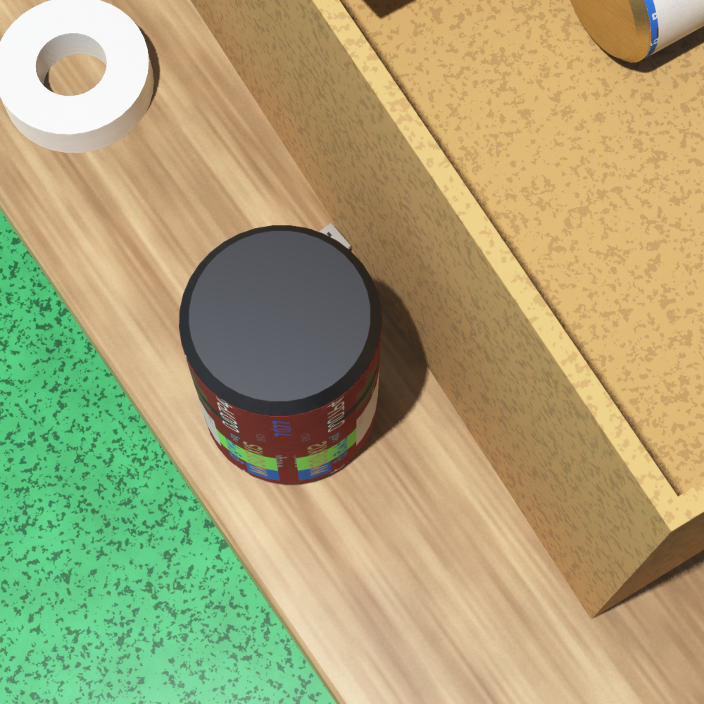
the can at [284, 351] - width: 3 inches
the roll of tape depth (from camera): 27 inches
